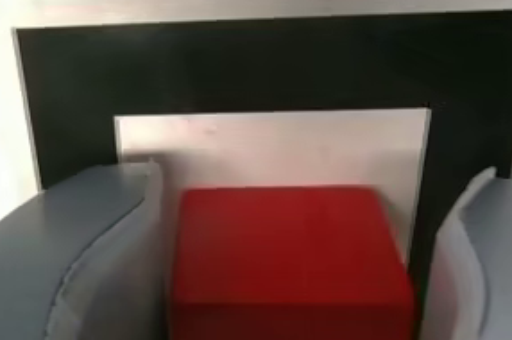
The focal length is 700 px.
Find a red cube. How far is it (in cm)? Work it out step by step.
Location: (292, 297)
Edges: (170, 317), (412, 312)
Size in pixels = √((412 − 170)² + (317 − 312)²) = 242 px
Actual size ≈ 3.9 cm
Depth = focal length × actual size ÷ size in pixels = 700 × 3.9 ÷ 242 = 11.3 cm
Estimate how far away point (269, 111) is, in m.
0.138
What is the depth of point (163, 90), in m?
0.138
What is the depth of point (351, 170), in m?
0.143
